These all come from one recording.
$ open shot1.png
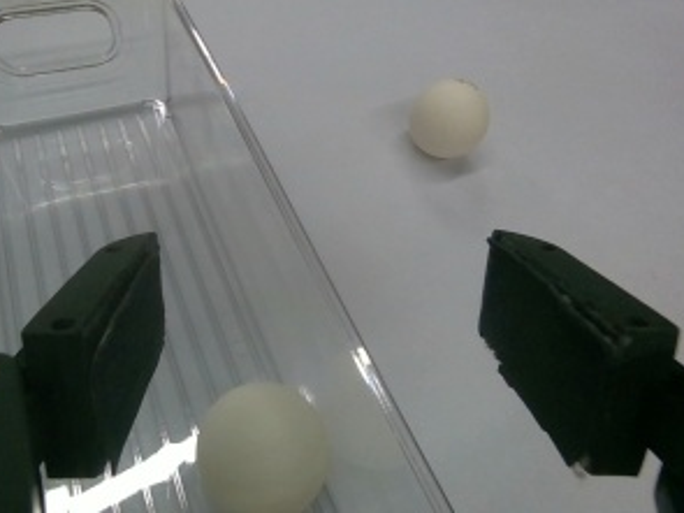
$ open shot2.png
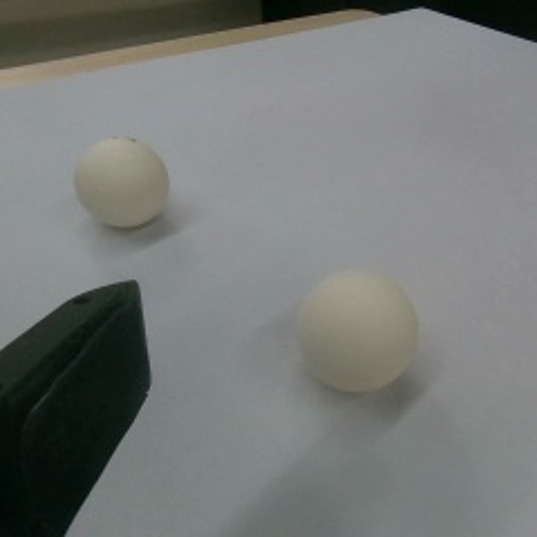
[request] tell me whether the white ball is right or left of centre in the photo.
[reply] Left.
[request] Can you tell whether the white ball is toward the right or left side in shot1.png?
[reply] Right.
